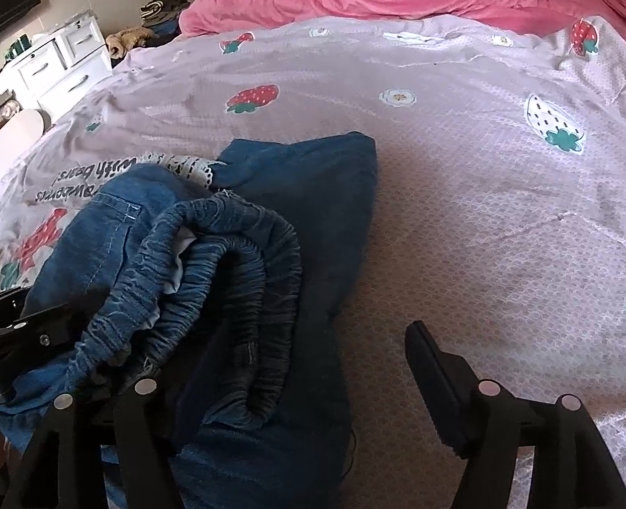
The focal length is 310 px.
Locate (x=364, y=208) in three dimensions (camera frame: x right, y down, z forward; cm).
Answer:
(2.6, -2.3, 15.0)

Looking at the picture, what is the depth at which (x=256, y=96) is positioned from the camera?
295mm

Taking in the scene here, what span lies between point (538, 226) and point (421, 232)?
76mm

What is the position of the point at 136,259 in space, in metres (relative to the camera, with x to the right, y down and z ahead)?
(-0.065, 0.002, 0.101)

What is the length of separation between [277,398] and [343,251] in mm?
69

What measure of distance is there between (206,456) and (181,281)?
2.70 inches

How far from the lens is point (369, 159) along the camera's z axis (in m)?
0.166

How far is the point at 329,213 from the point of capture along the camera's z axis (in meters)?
0.149

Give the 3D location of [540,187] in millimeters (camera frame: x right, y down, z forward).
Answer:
(152, -44, 162)

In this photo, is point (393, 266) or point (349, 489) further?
point (393, 266)

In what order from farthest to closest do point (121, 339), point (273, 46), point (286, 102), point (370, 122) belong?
point (273, 46), point (286, 102), point (370, 122), point (121, 339)

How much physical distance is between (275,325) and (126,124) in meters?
0.370

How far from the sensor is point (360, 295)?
0.146m

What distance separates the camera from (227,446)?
9.8cm

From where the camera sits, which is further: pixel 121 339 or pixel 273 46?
pixel 273 46

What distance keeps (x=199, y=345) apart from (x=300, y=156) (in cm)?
12.4

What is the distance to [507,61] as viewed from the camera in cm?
27.1

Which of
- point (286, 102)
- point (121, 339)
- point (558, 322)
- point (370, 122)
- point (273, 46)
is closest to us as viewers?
point (121, 339)

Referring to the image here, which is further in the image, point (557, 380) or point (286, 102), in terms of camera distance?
point (286, 102)

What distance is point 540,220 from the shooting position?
0.149m

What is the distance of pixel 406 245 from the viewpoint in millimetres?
158

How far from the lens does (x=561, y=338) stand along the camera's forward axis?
0.355ft

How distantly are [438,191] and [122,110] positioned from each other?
17.91 inches
